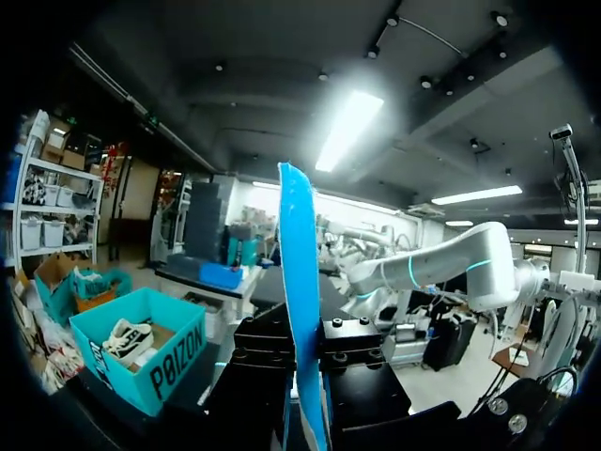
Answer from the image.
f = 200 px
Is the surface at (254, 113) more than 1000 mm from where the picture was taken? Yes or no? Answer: Yes
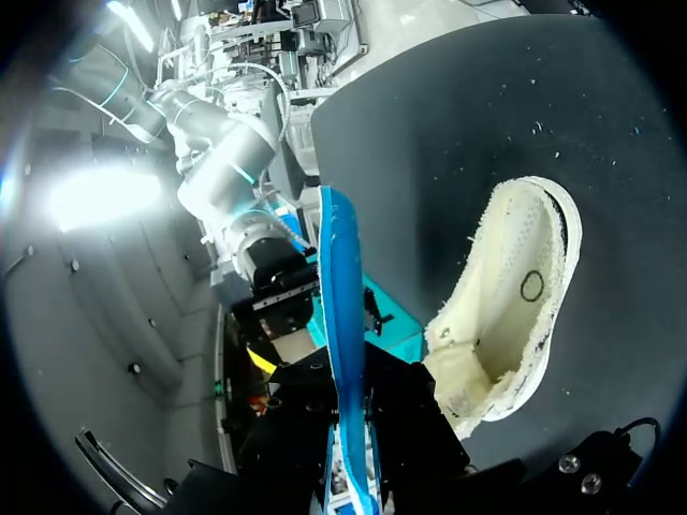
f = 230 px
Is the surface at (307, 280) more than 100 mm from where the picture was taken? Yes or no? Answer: Yes
